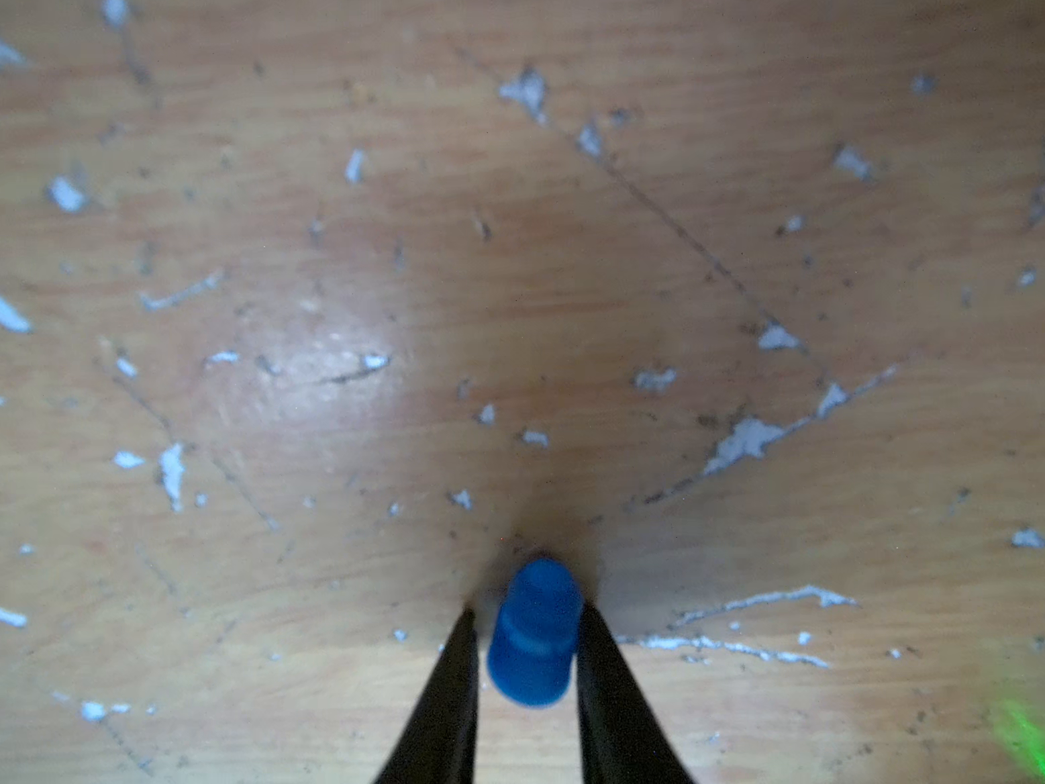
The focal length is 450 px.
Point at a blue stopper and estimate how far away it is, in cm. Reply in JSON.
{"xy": [539, 617], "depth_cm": 7.9}
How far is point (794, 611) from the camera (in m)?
0.09
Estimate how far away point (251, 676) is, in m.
0.10
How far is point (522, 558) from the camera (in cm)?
8.5
